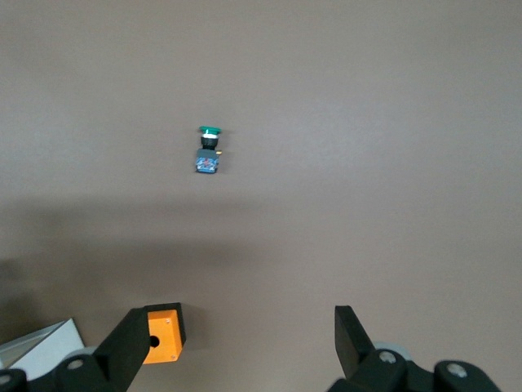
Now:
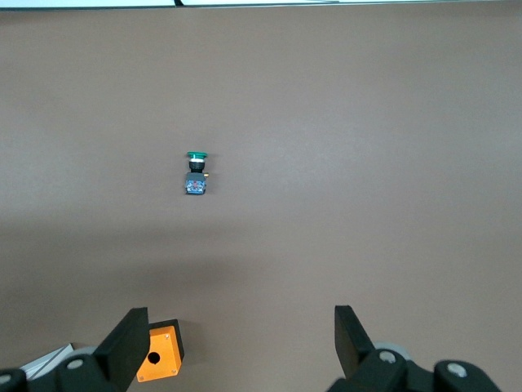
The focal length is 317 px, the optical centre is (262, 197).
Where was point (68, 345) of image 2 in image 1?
[70, 320]
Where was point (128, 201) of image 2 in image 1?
[135, 175]
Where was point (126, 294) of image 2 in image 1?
[128, 273]
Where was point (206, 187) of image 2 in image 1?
[218, 166]
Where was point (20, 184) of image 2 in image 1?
[25, 151]
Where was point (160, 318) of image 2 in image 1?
[162, 300]
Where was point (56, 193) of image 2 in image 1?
[61, 163]
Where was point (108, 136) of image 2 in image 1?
[117, 105]
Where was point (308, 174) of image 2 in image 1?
[330, 158]
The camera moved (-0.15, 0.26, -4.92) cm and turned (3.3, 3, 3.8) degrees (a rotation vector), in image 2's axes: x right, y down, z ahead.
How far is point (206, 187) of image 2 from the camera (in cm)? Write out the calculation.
Same point in image 1: (218, 166)
Lens distortion: small
Without the rotation = (218, 166) rotated by (-3.3, -3, -3.8) degrees = (200, 188)
Disparity in x = 200 - 206 = -6 px, too small to triangulate
Depth by eye ≈ 61.2 cm
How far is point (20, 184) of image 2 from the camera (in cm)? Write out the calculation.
Same point in image 1: (25, 151)
Lens distortion: small
Without the rotation = (25, 151) rotated by (-3.3, -3, -3.8) degrees = (-3, 185)
Disparity in x = -3 - 20 = -23 px
Pixels from centre = -3 - 262 = -265 px
Depth = (focal length * move right - pixels from centre * move ahead) / disparity = (317 * (-0.15) - (-265) * (-4.92)) / (-23) = (-47.55 - 1303.8) / (-23) = -1351.35 / (-23) = 58.8 cm
